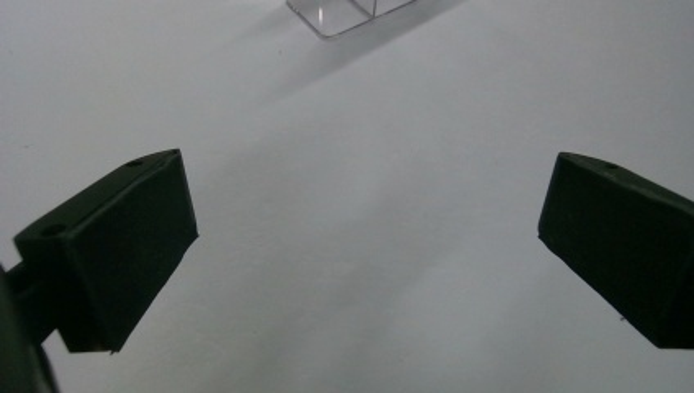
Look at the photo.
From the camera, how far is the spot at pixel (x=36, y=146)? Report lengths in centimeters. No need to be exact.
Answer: 20
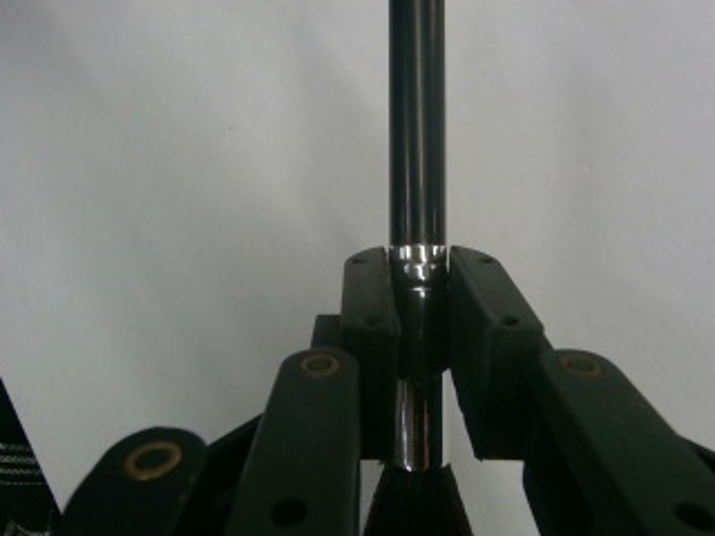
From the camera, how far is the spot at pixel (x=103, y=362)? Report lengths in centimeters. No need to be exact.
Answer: 19
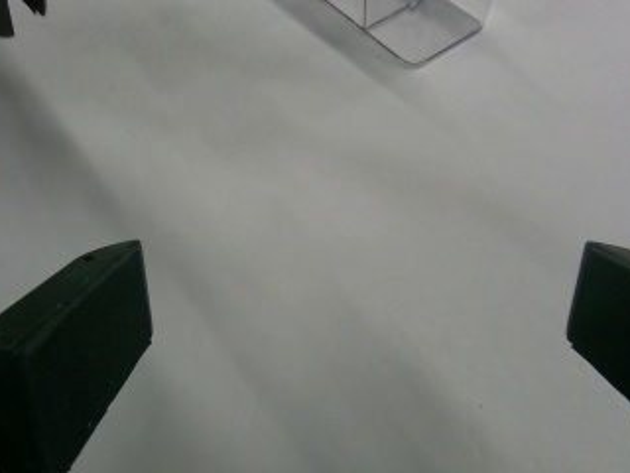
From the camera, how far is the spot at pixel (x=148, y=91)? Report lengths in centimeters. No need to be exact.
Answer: 24
